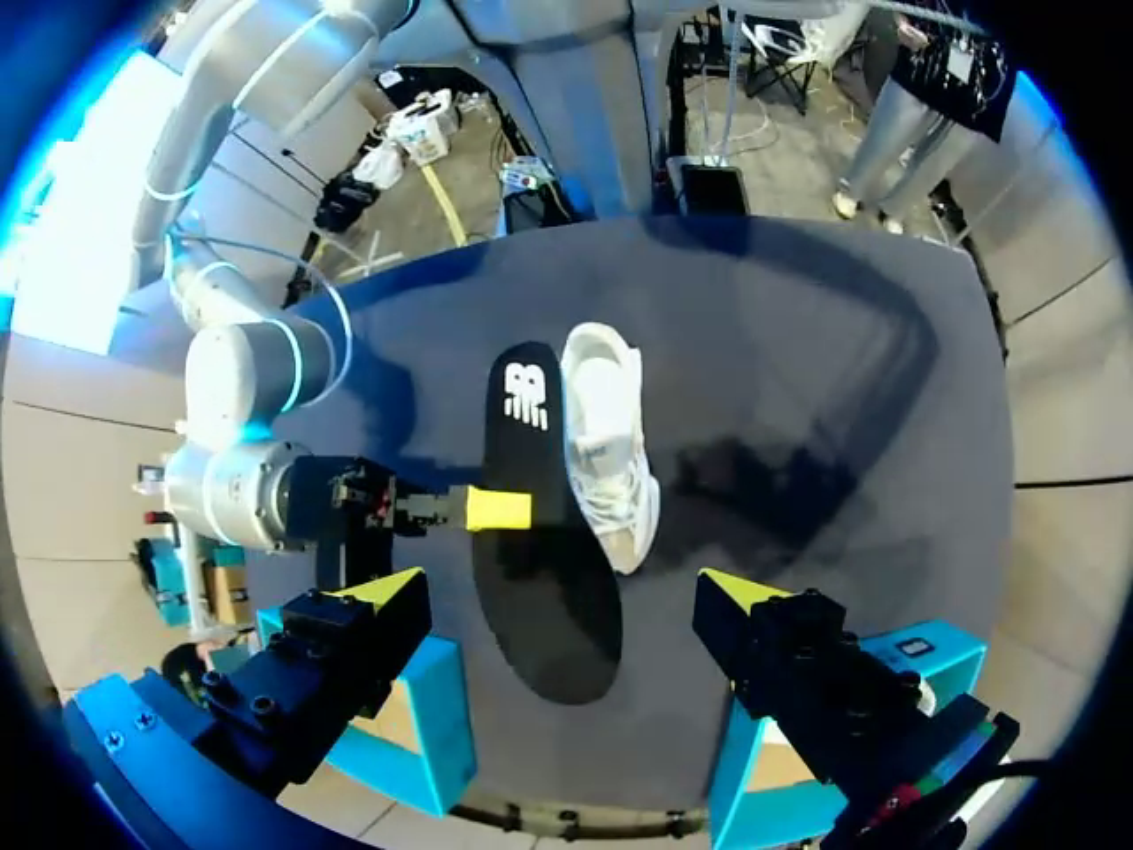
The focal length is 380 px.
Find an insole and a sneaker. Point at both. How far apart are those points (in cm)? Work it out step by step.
Insole: at (542, 532), depth ≈ 22.6 cm
Sneaker: at (604, 441), depth ≈ 30.7 cm
Offset across the image ≈ 7.1 cm
Depth offset = 30.7 − 22.6 = 8.1 cm
Total distance = √(offset across the image² + depth offset²) = √(7.1² + 8.1²) = 10.8 cm
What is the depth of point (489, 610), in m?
0.217
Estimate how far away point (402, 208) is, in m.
1.684
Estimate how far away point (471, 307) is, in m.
0.552
